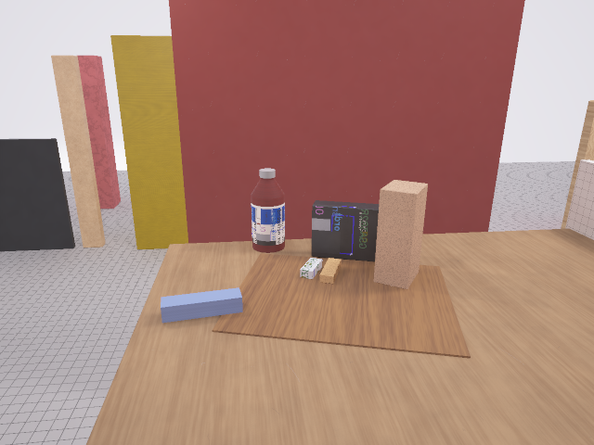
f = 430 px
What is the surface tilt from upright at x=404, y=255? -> roughly 0°
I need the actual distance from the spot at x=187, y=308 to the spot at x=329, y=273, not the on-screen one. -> roughly 24 cm
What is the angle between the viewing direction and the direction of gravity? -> roughly 71°
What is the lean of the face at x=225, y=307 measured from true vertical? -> roughly 0°
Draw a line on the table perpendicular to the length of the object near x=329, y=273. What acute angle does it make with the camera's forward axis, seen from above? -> roughly 75°
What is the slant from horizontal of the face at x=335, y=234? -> roughly 90°
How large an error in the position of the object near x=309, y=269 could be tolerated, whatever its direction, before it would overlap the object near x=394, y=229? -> roughly 10 cm
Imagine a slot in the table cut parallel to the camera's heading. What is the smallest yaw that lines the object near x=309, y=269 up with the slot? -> roughly 21°
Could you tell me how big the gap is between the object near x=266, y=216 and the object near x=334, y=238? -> roughly 6 cm
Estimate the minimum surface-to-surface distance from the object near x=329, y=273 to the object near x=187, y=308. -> roughly 14 cm
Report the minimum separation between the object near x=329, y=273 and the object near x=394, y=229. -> roughly 6 cm
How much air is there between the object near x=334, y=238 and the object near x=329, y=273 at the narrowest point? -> roughly 3 cm
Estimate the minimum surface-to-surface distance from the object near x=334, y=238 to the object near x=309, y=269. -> roughly 4 cm
